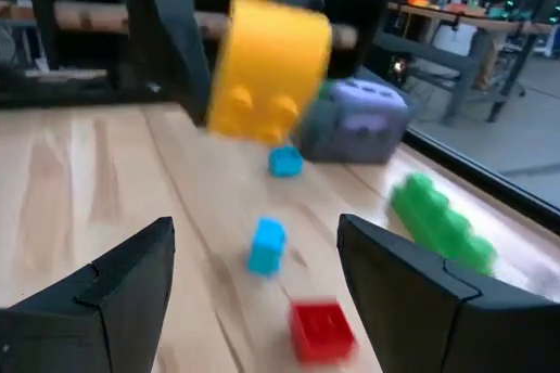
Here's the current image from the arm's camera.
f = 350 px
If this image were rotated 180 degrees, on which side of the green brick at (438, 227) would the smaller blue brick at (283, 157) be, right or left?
Right
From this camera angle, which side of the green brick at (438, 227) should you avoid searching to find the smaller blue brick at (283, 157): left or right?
Right
